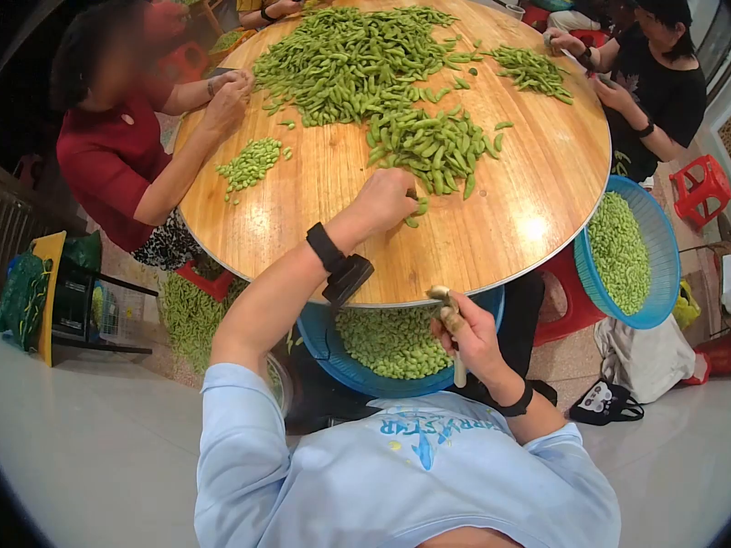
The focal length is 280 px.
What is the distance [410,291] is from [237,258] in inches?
11.63

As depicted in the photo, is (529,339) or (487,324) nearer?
(487,324)

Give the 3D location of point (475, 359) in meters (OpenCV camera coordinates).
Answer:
(0.127, 0.102, 0.301)

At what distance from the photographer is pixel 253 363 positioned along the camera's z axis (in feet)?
0.919

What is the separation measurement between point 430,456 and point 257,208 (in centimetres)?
45.7

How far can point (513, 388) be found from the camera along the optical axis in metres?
0.306

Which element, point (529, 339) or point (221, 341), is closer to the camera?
point (221, 341)

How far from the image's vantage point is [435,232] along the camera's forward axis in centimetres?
41.0

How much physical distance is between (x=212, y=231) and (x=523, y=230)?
546 millimetres

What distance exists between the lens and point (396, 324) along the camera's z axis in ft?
1.910

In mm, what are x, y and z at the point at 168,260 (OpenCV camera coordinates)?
(-638, -36, 741)

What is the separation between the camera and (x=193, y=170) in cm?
49.8

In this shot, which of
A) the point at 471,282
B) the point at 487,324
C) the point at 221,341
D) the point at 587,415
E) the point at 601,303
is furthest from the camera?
the point at 587,415

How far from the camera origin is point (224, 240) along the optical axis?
0.465 m

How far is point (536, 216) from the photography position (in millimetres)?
390

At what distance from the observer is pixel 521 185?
0.404 meters

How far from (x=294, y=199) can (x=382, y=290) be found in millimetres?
218

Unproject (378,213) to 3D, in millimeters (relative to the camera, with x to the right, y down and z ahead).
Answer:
(15, -70, 322)

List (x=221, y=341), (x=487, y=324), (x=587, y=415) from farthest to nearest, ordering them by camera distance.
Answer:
(x=587, y=415) → (x=487, y=324) → (x=221, y=341)

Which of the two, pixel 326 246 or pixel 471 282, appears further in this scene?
pixel 471 282

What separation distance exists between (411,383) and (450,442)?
261mm

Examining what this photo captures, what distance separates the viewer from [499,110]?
44.9 cm

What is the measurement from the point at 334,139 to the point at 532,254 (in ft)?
1.317
